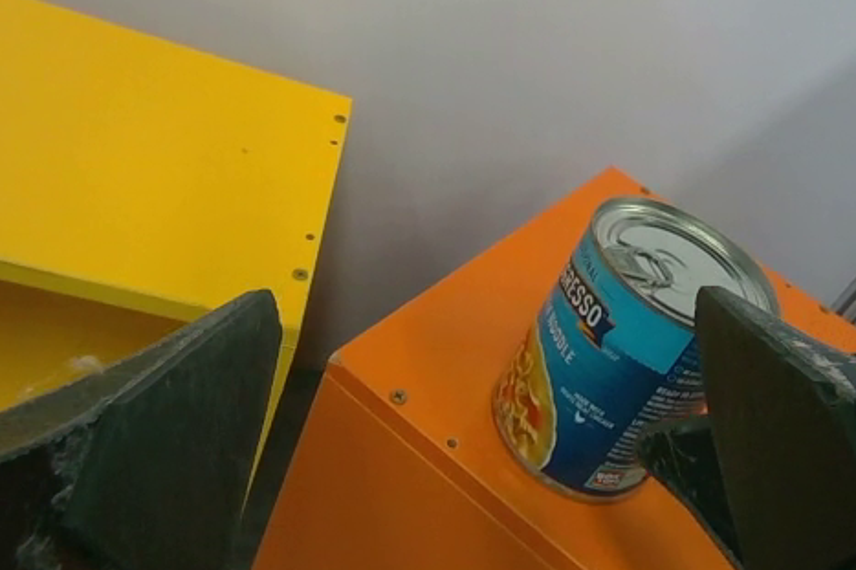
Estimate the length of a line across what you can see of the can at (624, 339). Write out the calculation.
Real size: about 13.4 cm
Edges: (527, 465), (711, 228)
Size in the image = sqrt((711 - 527)^2 + (465 - 228)^2) = 300 px
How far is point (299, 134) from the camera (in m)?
0.461
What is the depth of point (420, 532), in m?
0.332
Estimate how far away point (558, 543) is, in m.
0.295
